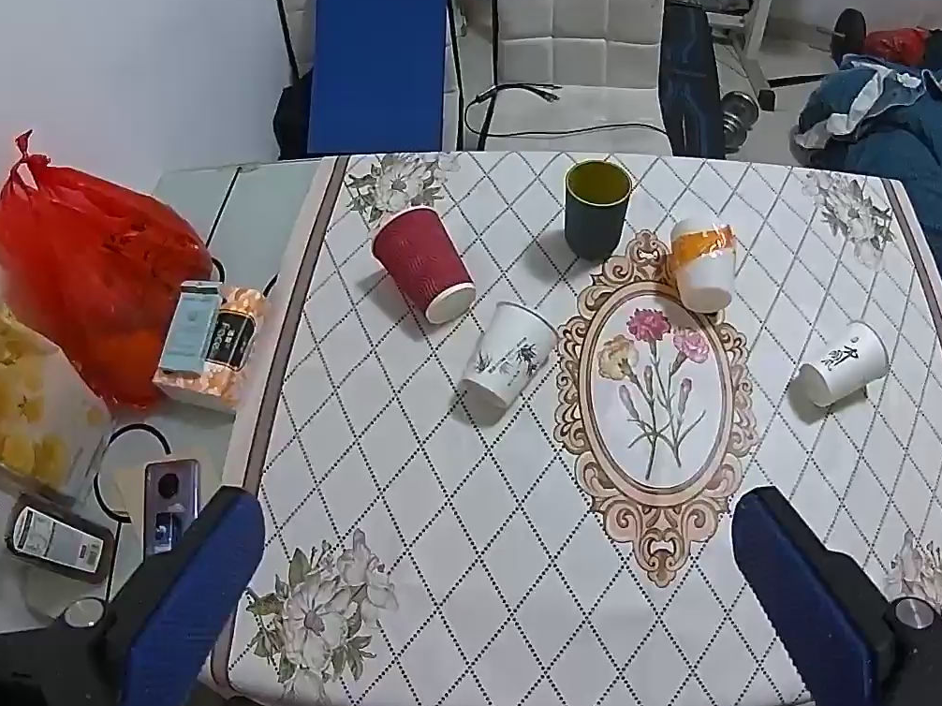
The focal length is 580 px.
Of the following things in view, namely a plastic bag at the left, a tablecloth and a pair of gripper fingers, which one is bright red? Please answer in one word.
Bag
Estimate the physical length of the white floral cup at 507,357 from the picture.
Approximately 99 millimeters.
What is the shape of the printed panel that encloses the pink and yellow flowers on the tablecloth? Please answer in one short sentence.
The printed panel is oval.
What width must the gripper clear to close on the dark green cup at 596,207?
69 millimeters or so.
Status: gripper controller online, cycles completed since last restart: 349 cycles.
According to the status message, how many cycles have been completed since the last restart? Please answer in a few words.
349 cycles
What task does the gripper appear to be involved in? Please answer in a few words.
Picking up or arranging cups
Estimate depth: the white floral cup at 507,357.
It's about 555 millimeters away.
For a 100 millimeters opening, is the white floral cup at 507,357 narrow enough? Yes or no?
yes
